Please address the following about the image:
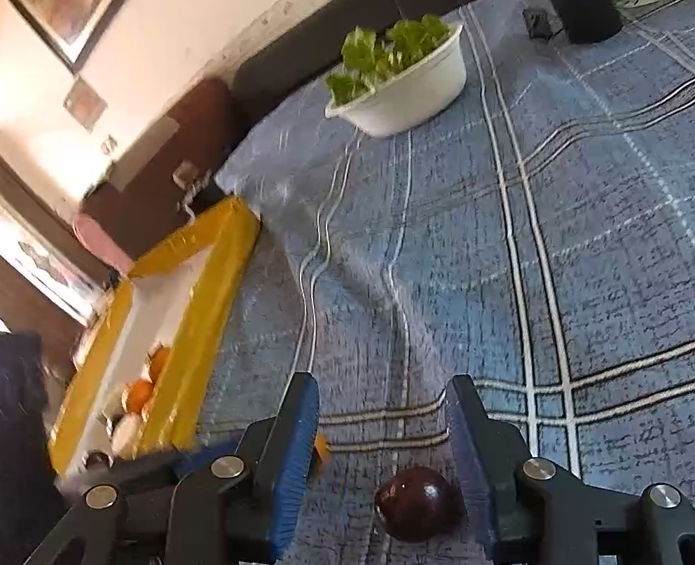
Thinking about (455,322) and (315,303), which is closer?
(455,322)

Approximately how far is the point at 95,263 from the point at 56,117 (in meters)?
1.236

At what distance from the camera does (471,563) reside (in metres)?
0.122

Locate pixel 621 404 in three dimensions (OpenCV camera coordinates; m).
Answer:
(0.096, 0.044, 0.126)

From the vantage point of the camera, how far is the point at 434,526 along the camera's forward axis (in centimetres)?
13.0

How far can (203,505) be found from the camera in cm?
6.7

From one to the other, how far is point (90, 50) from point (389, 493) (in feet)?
8.531

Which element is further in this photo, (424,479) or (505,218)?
(505,218)

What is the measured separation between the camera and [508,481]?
0.238 ft

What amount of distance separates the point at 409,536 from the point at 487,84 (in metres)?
0.343

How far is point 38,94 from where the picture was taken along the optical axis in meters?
2.094

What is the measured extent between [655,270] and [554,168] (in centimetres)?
9.8

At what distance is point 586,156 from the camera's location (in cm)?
20.6

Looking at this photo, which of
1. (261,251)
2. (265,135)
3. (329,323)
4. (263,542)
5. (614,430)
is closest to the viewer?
(263,542)

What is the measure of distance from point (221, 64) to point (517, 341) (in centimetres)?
206.1

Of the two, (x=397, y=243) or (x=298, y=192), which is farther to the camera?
(x=298, y=192)

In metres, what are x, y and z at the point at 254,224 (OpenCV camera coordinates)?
(-0.097, -0.060, 0.440)

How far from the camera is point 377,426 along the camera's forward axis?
7.59 inches

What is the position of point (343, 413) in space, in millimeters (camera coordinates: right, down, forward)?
(-2, 66, 212)

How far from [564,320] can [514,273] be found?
4.0cm

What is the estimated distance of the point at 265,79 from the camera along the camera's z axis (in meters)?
1.617

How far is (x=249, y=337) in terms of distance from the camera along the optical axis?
32.1 centimetres

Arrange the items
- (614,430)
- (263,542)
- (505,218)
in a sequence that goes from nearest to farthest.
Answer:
(263,542), (614,430), (505,218)
